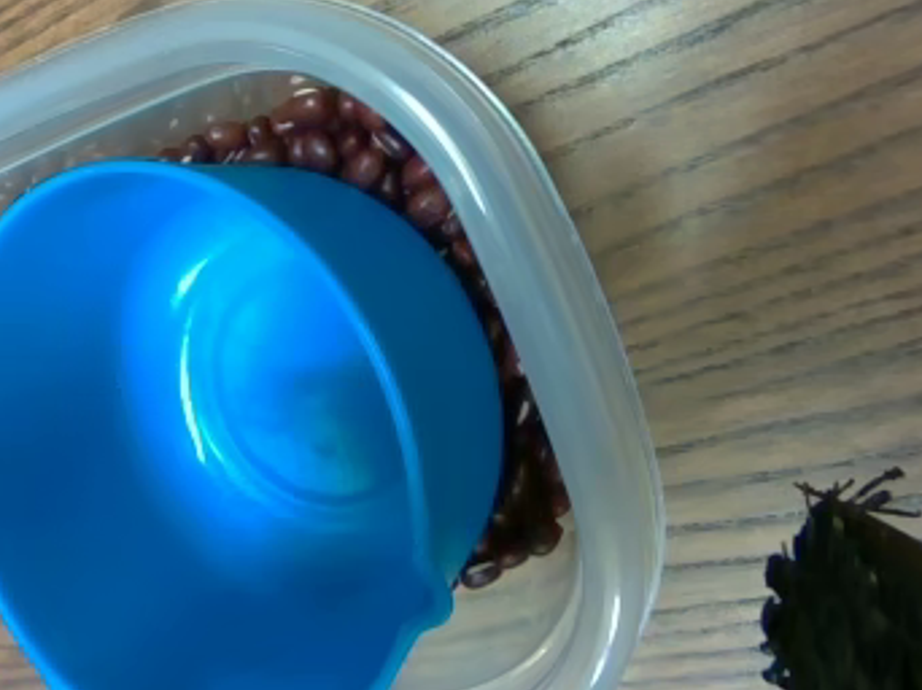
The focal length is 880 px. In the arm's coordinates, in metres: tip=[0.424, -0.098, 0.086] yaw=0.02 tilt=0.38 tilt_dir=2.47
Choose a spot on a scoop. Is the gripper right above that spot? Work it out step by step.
Scoop: at (217, 413)
Where the gripper would land: (418, 464)
Offset right in the picture ≈ -0.051 m
Offset up in the picture ≈ -0.016 m, after correcting for the viewing angle (in raw pixels, the point is above the landing spot)
Picture right, in the arm's axes = (cos(yaw), sin(yaw)) = (cos(0.02), sin(0.02)) = (1.000, 0.020)
Picture up, in the arm's axes = (-sin(yaw), cos(yaw)) = (-0.020, 1.000)
Move = offset right × picture right + offset up × picture up = -0.051 × (1.000, 0.020) + (-0.016) × (-0.020, 1.000) = (-0.051, -0.017) m
Goal = tip + move = (0.424, -0.098) + (-0.051, -0.017) = (0.373, -0.115) m
Distance to move = √((-0.051)² + (-0.017)²) = 0.054 m
Lined up (within 0.02 m)? 0.054 ≥ 0.02, so no
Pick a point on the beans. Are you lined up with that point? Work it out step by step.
Beans: at (357, 146)
Where the gripper would land: (418, 464)
Offset right in the picture ≈ -0.018 m
Offset up in the picture ≈ 0.038 m
Picture right, in the arm's axes = (cos(yaw), sin(yaw)) = (cos(0.02), sin(0.02)) = (1.000, 0.020)
Picture up, in the arm's axes = (-sin(yaw), cos(yaw)) = (-0.020, 1.000)
Move = offset right × picture right + offset up × picture up = -0.018 × (1.000, 0.020) + 0.038 × (-0.020, 1.000) = (-0.019, 0.038) m
Goal = tip + move = (0.424, -0.098) + (-0.019, 0.038) = (0.405, -0.060) m
Distance to move = √((-0.019)² + 0.038²) = 0.042 m
Lined up (within 0.02 m)? 0.042 ≥ 0.02, so no
